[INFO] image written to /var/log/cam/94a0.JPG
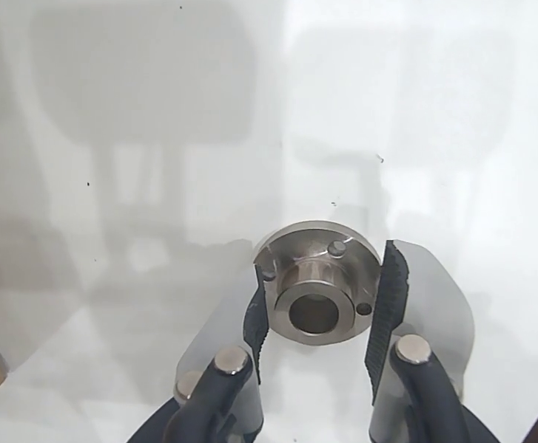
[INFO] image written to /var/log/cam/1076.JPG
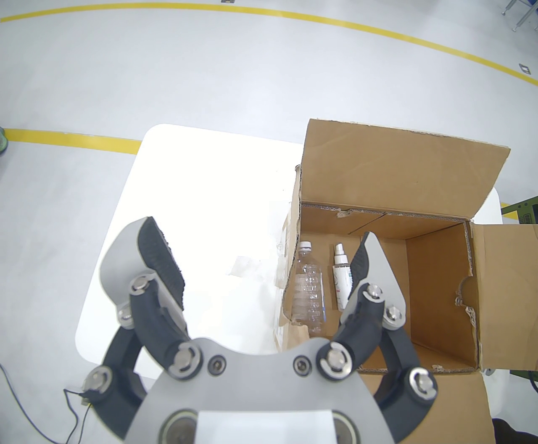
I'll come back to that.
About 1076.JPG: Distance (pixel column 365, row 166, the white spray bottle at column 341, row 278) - 230 millimeters
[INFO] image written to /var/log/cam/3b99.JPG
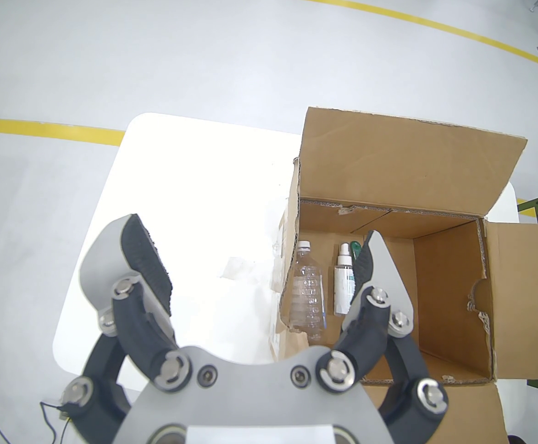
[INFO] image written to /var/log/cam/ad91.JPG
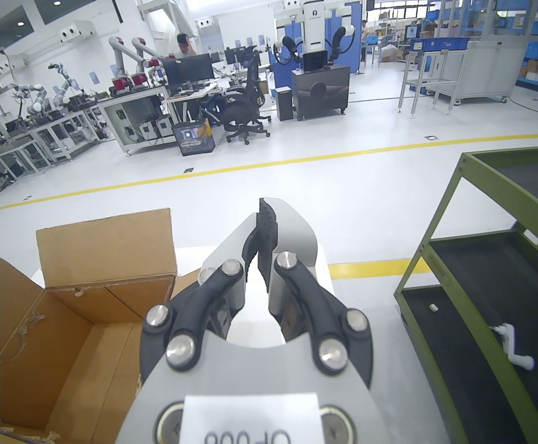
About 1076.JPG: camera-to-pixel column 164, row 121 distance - 1247 millimeters
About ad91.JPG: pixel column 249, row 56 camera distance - 2600 millimeters
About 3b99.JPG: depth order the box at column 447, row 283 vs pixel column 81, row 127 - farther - pixel column 81, row 127
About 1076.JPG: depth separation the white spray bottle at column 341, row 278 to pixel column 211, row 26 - 1069 millimeters
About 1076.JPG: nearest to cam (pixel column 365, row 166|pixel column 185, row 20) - pixel column 365, row 166
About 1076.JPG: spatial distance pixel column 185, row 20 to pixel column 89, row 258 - 1904 millimeters
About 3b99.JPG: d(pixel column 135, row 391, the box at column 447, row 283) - 597 millimeters
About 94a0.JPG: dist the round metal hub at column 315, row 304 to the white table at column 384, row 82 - 76 millimeters
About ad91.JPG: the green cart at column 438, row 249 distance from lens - 626 millimeters
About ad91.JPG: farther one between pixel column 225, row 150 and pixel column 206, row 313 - pixel column 225, row 150
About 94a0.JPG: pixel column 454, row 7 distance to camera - 103 millimeters
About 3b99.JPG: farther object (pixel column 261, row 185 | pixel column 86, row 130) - pixel column 86, row 130
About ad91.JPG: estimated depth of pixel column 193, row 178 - 2331 millimeters
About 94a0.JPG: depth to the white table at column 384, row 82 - 115 millimeters
